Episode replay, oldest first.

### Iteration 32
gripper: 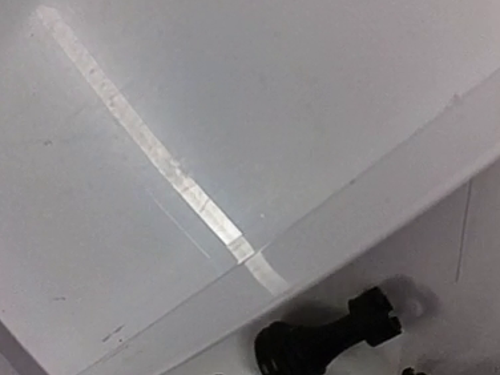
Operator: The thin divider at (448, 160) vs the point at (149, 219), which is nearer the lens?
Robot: thin divider at (448, 160)
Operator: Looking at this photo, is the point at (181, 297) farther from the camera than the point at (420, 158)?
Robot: yes
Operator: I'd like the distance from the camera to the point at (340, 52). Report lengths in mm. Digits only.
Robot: 77
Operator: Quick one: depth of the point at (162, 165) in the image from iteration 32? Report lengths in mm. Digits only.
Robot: 95

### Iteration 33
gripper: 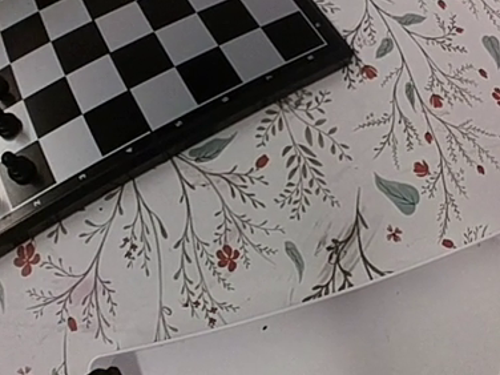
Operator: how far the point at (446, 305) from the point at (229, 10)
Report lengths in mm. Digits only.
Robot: 238
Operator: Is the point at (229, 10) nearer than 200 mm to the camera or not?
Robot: no
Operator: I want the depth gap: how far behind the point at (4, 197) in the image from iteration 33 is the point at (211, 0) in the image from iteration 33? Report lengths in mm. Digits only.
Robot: 48
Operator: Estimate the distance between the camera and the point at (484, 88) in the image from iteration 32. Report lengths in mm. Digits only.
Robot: 71

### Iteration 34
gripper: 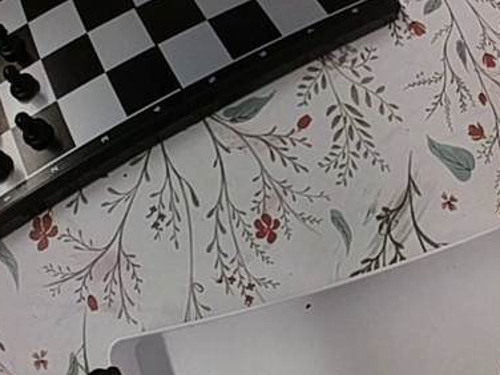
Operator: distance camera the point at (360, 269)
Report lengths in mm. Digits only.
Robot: 226
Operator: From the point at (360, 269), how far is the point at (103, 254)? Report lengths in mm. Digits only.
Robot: 134
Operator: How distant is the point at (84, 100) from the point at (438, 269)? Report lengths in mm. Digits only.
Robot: 211
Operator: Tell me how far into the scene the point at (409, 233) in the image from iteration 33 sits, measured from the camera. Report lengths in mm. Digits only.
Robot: 269
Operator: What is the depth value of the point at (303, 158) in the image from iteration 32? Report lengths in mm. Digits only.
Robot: 86

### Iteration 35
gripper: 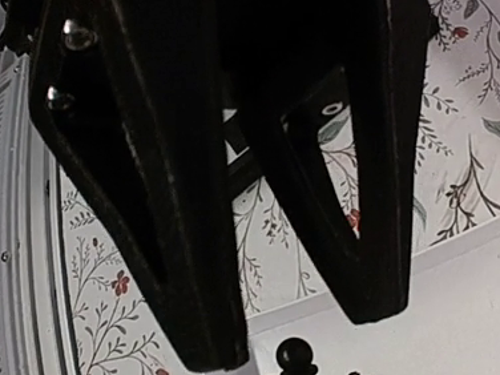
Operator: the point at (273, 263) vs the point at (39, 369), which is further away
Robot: point at (39, 369)

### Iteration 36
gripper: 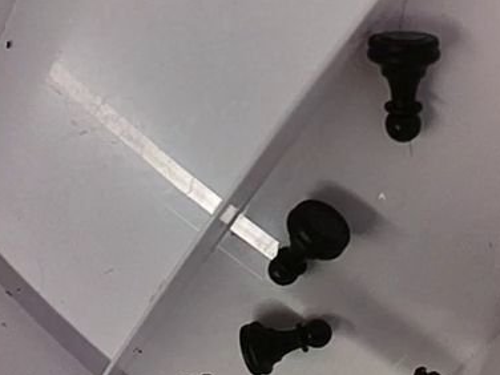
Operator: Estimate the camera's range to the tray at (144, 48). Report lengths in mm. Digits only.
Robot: 117
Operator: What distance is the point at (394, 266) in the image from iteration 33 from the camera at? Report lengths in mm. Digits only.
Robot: 262
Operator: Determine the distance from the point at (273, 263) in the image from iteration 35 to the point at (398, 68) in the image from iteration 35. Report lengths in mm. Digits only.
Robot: 212
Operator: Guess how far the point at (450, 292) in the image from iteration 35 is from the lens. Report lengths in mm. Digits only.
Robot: 232
